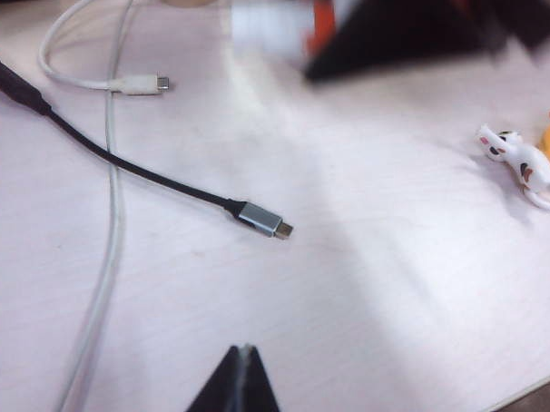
the figurine at (x=523, y=166) left-right relation to gripper	right
fingertips to the metal plug at (x=260, y=220)	11.3 cm
the figurine at (x=523, y=166) observed depth	22.9 cm
